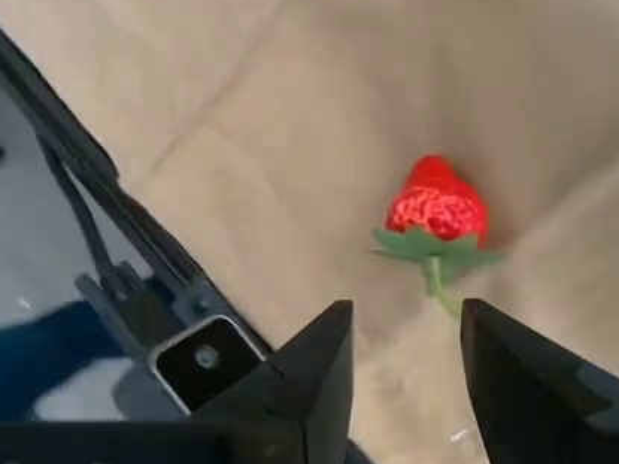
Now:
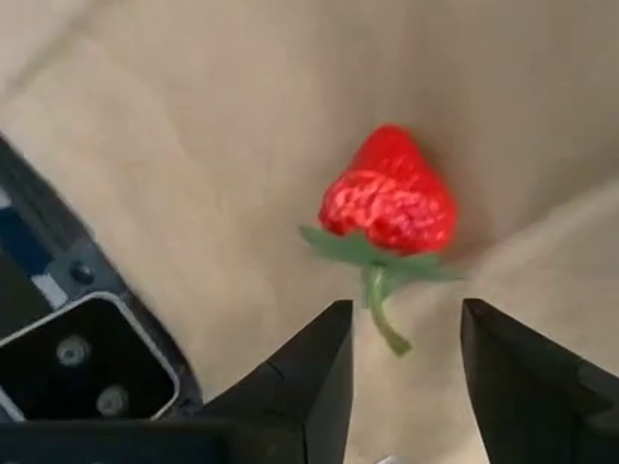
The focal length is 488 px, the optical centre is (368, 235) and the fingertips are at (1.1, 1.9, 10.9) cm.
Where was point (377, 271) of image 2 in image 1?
[434, 261]
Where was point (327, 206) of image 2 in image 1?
[391, 215]
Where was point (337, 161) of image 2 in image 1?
[392, 189]
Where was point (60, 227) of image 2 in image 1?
[182, 271]
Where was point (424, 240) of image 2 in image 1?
[466, 228]
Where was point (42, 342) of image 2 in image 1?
[185, 350]
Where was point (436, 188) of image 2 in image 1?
[470, 192]
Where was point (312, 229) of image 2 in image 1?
[381, 232]
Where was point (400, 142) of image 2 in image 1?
[438, 165]
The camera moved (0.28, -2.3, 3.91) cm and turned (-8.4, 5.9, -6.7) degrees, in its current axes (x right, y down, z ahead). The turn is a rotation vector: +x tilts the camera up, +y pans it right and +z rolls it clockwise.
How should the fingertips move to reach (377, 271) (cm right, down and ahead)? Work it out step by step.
Same point in image 1: (434, 261)
Lens distortion: small
Corrected for the turn = (434, 261) rotated by (8.4, -5.9, 6.7) degrees = (384, 194)
Shift in y = 194 - 271 = -77 px
Pixels from centre = 194 - 235 = -41 px
Depth = (focal length * move down - pixels from centre * move ahead) / shift = (488 * (-2.3) - (-41) * 3.91) / (-77) = (-1122.4 - (-160.31)) / (-77) = -962.09 / (-77) = 12.5 cm
Right of the camera = (x - centre x) * depth / focal length = (377 - 368) * 12.5 / 488 = 0.2 cm
Down from the camera = (y - centre y) * depth / focal length = (271 - 235) * 12.5 / 488 = 0.9 cm
Offset = (right, down, depth) - fingertips = (0.2, 0.9, 12.5) - (1.1, 1.9, 10.9) = (-0.9, -1.0, 1.6) cm
If I closed now, would that point be between the fingertips? no
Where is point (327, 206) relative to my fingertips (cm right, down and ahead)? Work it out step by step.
Same point in image 1: (391, 215)
Lens distortion: small
Corrected for the turn = (391, 215) rotated by (8.4, -5.9, 6.7) degrees = (347, 142)
Shift in y = 142 - 206 = -64 px
Pixels from centre = 142 - 235 = -93 px
Depth = (focal length * move down - pixels from centre * move ahead) / shift = (488 * (-2.3) - (-93) * 3.91) / (-64) = (-1122.4 - (-363.63)) / (-64) = -758.77 / (-64) = 11.9 cm
Right of the camera = (x - centre x) * depth / focal length = (327 - 368) * 11.9 / 488 = -1.0 cm
Down from the camera = (y - centre y) * depth / focal length = (206 - 235) * 11.9 / 488 = -0.7 cm
Offset = (right, down, depth) - fingertips = (-1.0, -0.7, 11.9) - (1.1, 1.9, 10.9) = (-2.1, -2.6, 1.0) cm
If I closed now, would that point be between the fingertips? no
